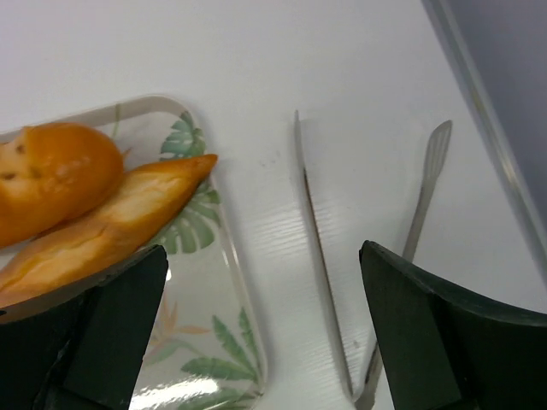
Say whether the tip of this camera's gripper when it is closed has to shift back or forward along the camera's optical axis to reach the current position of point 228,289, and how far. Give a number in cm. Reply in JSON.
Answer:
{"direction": "forward", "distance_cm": 14.8}

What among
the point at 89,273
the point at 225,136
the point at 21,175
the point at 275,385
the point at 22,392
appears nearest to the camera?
the point at 22,392

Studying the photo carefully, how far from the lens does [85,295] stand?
0.293 ft

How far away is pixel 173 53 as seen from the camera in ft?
1.111

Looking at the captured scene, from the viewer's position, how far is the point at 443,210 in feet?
1.060

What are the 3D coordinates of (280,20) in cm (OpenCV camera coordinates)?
(0.6, -19.7, 35.4)

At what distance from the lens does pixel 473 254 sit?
0.317 metres

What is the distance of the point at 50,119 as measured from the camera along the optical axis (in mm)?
312

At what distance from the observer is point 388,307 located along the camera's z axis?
0.115 m

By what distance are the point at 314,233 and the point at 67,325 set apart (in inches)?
9.72

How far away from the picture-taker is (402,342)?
0.102 meters

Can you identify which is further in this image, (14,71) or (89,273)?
(14,71)

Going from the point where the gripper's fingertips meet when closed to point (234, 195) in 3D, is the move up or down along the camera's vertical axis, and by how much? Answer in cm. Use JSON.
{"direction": "up", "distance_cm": 3.1}

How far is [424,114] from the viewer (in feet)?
1.120

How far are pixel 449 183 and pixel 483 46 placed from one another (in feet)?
0.544

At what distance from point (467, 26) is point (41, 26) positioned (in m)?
0.452

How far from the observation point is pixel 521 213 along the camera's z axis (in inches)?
13.01

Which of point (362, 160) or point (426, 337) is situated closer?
point (426, 337)

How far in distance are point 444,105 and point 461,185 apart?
0.086m

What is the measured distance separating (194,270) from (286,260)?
0.082 m

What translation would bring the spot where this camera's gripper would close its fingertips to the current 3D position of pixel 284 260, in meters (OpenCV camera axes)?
(0.013, 0.028, 0.156)

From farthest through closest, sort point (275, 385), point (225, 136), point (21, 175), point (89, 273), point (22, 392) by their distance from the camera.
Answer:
point (225, 136)
point (275, 385)
point (89, 273)
point (21, 175)
point (22, 392)

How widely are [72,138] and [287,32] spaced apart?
23.6 centimetres

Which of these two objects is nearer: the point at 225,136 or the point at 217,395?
the point at 217,395

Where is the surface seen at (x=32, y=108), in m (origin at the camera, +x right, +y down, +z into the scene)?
(-0.230, -0.095, 0.316)

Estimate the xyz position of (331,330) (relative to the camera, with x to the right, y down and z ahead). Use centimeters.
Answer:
(4.9, 10.9, 29.7)

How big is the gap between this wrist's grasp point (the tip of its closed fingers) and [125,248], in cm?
16.3
